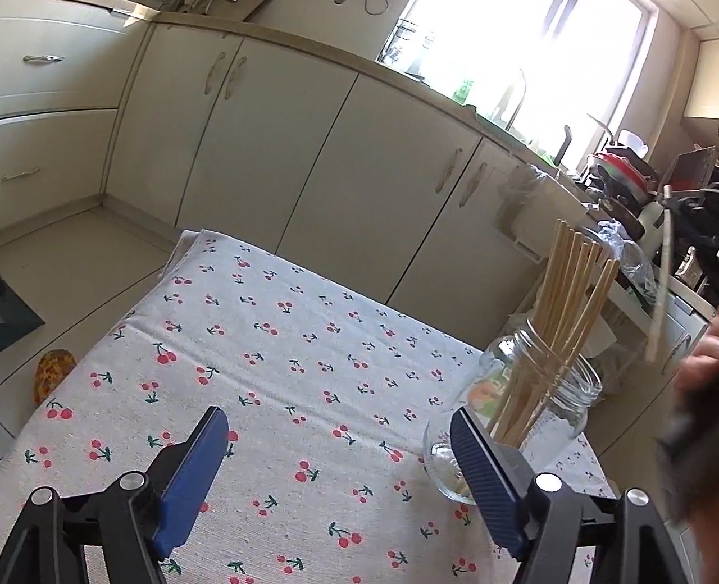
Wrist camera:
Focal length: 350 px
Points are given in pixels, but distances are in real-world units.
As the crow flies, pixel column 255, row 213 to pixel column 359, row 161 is thirty-five centimetres.
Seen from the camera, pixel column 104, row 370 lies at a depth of fifteen centimetres.
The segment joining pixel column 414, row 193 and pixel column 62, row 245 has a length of one hundred seven centimetres.
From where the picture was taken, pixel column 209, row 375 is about nineteen centimetres away.
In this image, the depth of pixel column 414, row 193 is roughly ninety-two centimetres.
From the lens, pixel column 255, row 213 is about ninety-nine centimetres away.
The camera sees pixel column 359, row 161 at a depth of ninety centimetres.
